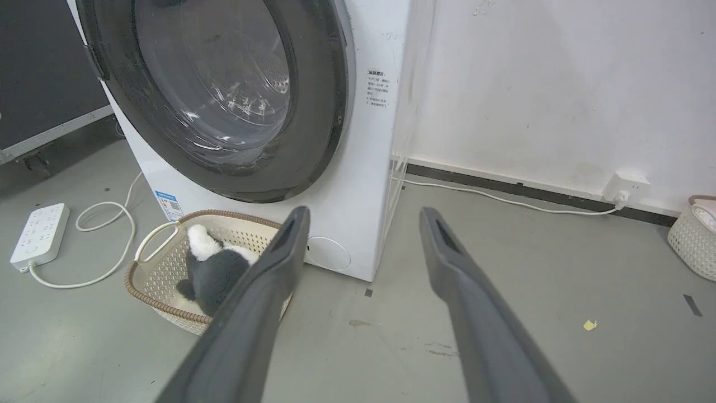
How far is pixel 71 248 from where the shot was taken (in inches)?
28.73

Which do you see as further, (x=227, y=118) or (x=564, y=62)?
(x=564, y=62)

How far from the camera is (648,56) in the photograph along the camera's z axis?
2.114 ft

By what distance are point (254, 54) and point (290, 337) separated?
547mm

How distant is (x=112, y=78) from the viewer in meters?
0.482

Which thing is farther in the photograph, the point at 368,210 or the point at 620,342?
the point at 620,342

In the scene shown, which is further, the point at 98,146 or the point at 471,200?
the point at 98,146

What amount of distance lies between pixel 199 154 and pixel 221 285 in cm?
25.8

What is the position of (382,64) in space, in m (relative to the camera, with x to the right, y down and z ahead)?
(0.033, -0.175, 0.355)

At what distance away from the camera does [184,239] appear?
2.055 feet

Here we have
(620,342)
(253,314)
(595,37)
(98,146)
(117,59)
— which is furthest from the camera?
(98,146)

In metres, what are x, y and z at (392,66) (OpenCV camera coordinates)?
(0.046, -0.170, 0.353)

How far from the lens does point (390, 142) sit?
0.417 meters

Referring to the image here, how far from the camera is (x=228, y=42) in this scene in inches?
17.64

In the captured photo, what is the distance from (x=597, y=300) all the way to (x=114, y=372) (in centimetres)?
107.9

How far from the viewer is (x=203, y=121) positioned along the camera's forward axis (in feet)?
1.794

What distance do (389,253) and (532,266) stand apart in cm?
39.2

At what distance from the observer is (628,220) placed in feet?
2.877

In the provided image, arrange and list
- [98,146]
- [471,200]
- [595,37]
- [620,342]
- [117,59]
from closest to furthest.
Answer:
1. [117,59]
2. [620,342]
3. [595,37]
4. [471,200]
5. [98,146]

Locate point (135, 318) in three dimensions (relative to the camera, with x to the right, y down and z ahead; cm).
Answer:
(-49.0, 26.5, 58.7)

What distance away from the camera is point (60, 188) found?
0.937 metres

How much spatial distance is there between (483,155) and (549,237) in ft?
1.059

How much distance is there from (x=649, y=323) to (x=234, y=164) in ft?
3.246
